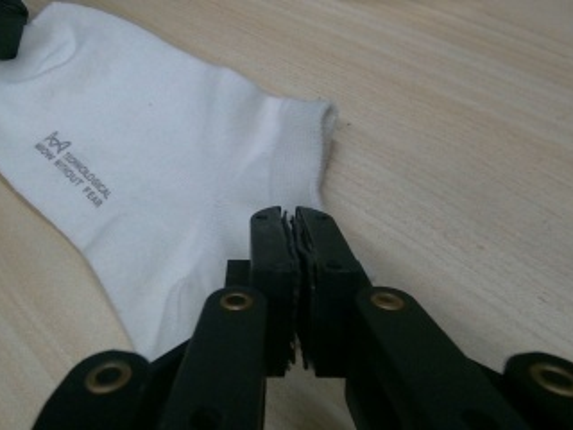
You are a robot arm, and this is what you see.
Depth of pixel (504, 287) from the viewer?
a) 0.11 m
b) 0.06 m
a) 0.11 m
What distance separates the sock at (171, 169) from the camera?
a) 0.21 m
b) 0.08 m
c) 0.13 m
c) 0.13 m
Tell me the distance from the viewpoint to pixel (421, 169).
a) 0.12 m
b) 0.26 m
a) 0.12 m
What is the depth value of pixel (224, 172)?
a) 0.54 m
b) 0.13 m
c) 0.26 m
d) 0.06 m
b) 0.13 m
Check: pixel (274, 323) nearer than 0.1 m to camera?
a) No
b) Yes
b) Yes
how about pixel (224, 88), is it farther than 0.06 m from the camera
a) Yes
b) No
a) Yes
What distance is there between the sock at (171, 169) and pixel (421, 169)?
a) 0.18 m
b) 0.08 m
b) 0.08 m
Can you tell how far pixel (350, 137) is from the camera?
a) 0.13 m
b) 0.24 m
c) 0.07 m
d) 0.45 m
a) 0.13 m
